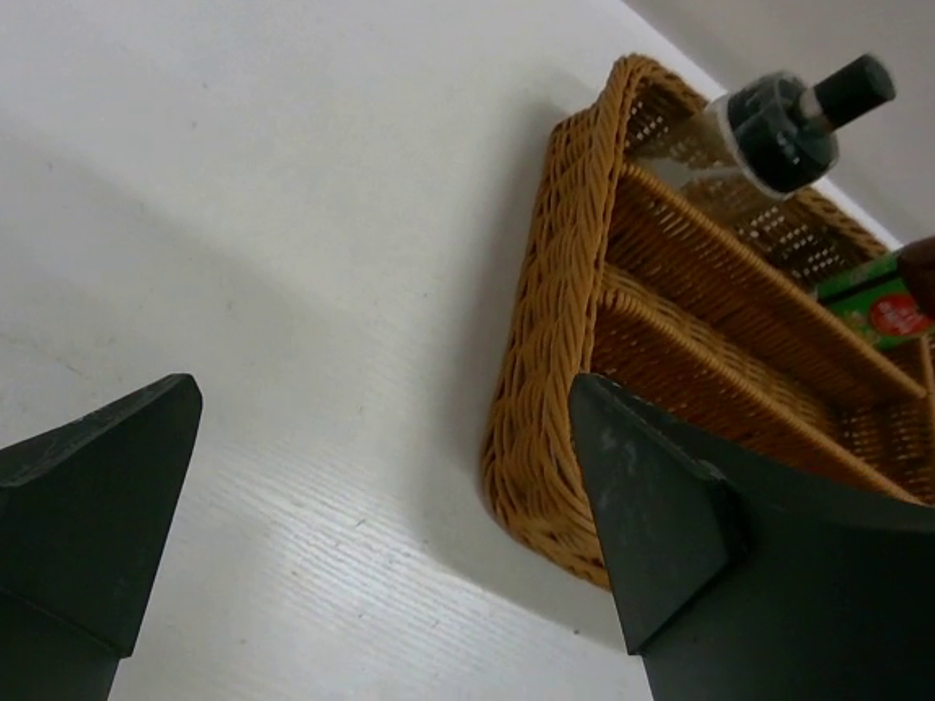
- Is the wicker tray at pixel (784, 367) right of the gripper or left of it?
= right
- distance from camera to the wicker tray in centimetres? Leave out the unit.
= 40
